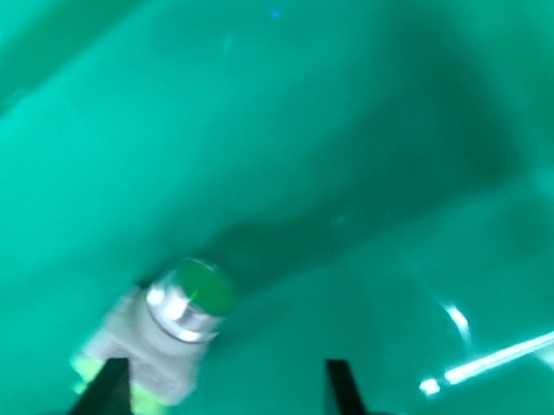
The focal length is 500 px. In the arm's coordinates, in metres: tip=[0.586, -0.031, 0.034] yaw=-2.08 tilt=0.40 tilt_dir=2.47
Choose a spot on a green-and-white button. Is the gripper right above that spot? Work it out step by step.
Green-and-white button: pixel (172, 324)
Going straight down, the gripper lands at: (239, 299)
Error right in the picture ≈ -0.022 m
Error up in the picture ≈ 0.005 m, ignoring height (the point only appears below the landing spot because of the viewpoint)
Picture right, in the arm's axes = (cos(yaw), sin(yaw)) = (cos(-2.08), sin(-2.08)) = (-0.487, -0.873)
Picture up, in the arm's axes = (-sin(yaw), cos(yaw)) = (0.873, -0.487)
Move = error right × picture right + error up × picture up = -0.022 × (-0.487, -0.873) + 0.005 × (0.873, -0.487) = (0.015, 0.017) m
Goal = tip + move = (0.586, -0.031) + (0.015, 0.017) = (0.601, -0.014) m
Distance to move = √(0.015² + 0.017²) = 0.023 m
Lined up (within 0.02 m)? 0.023 ≥ 0.02, so no
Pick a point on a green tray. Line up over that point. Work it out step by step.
Green tray: pixel (384, 75)
Going straight down, the gripper lands at: (239, 299)
Error right in the picture ≈ 0.049 m
Error up in the picture ≈ 0.090 m
Picture right, in the arm's axes = (cos(yaw), sin(yaw)) = (cos(-2.08), sin(-2.08)) = (-0.487, -0.873)
Picture up, in the arm's axes = (-sin(yaw), cos(yaw)) = (0.873, -0.487)
Move = error right × picture right + error up × picture up = 0.049 × (-0.487, -0.873) + 0.090 × (0.873, -0.487) = (0.055, -0.087) m
Goal = tip + move = (0.586, -0.031) + (0.055, -0.087) = (0.641, -0.118) m
Distance to move = √(0.055² + (-0.087)²) = 0.103 m
Already lined up (within 0.02 m)? 0.103 ≥ 0.02, so no
